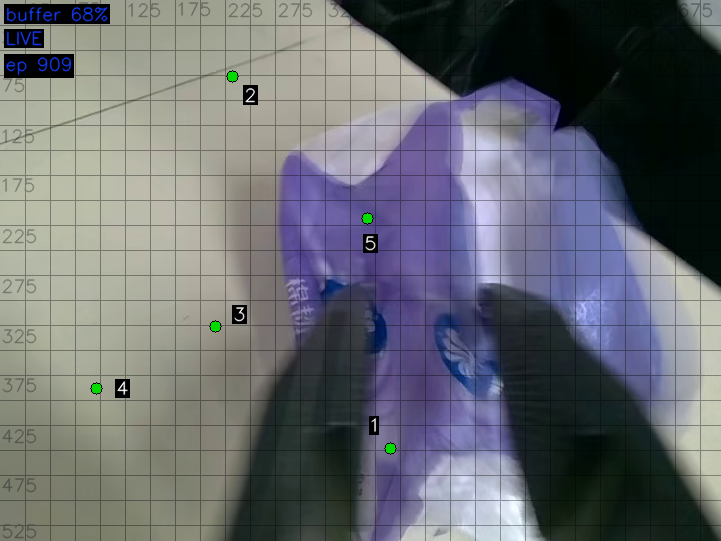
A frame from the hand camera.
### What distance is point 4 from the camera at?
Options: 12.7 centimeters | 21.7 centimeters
12.7 centimeters

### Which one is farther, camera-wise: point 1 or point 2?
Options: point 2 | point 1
point 2

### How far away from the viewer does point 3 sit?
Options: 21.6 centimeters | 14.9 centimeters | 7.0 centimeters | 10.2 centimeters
14.9 centimeters

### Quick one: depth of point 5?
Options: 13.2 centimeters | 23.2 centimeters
13.2 centimeters

